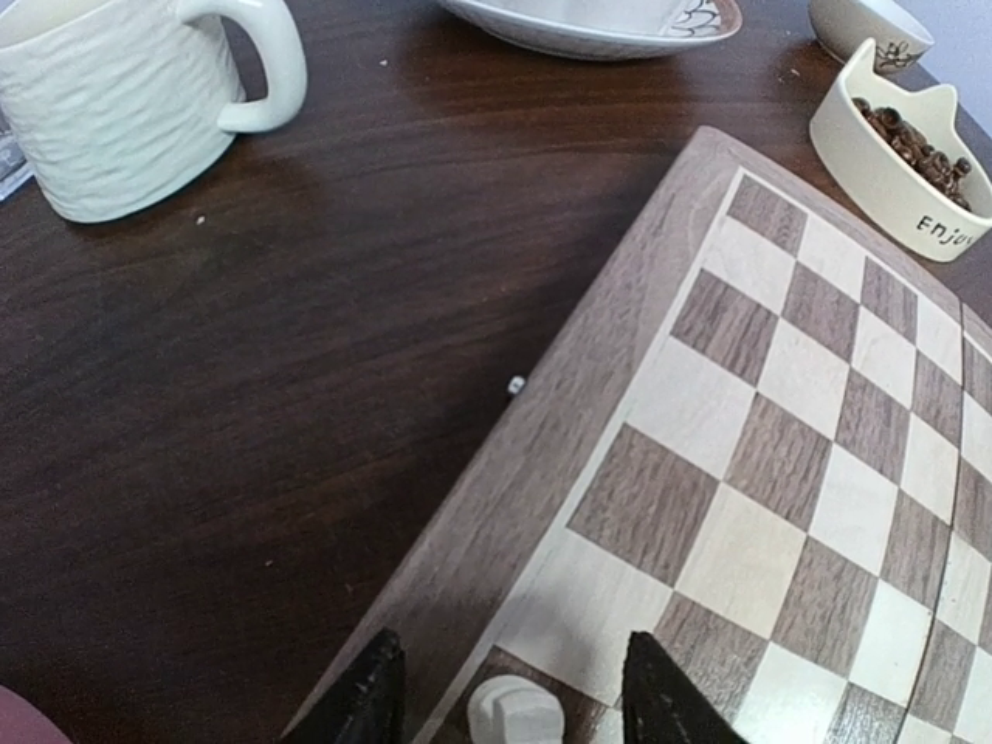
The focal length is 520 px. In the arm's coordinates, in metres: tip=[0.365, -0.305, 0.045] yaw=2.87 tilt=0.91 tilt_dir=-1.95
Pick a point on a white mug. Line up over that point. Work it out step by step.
White mug: pixel (132, 101)
Going straight down, the gripper lands at: (510, 655)
Offset right in the image ≈ -0.133 m
Offset up in the image ≈ 0.148 m
Image right, in the arm's axes = (cos(yaw), sin(yaw)) = (cos(2.87), sin(2.87)) = (-0.963, 0.268)
Image up, in the arm's axes = (-sin(yaw), cos(yaw)) = (-0.268, -0.963)
Move = offset right × image right + offset up × image up = -0.133 × (-0.963, 0.268) + 0.148 × (-0.268, -0.963) = (0.088, -0.178) m
New position = tip + move = (0.365, -0.305) + (0.088, -0.178) = (0.453, -0.483) m
Distance to move = √(0.088² + (-0.178)²) = 0.199 m
Lined up already (within 0.02 m)? 0.199 ≥ 0.02, so no
